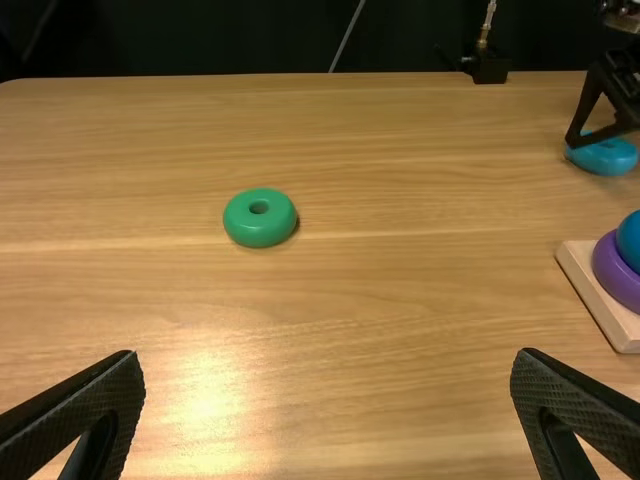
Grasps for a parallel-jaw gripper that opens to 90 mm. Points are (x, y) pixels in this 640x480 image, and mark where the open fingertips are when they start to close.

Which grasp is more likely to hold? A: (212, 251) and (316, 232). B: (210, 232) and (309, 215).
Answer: B

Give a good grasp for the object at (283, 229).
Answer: [[211, 229], [309, 217]]

